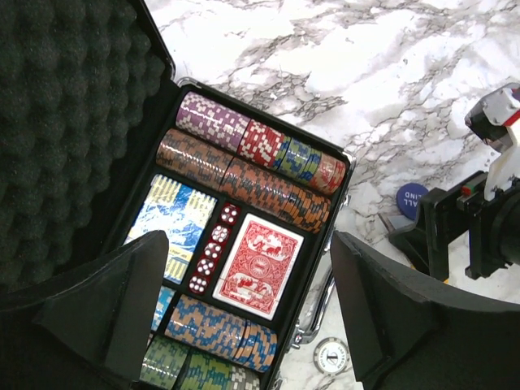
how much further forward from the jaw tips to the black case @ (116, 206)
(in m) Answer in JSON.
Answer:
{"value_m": 0.104}
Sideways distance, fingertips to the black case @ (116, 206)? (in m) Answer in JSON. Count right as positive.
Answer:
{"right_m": -0.130}
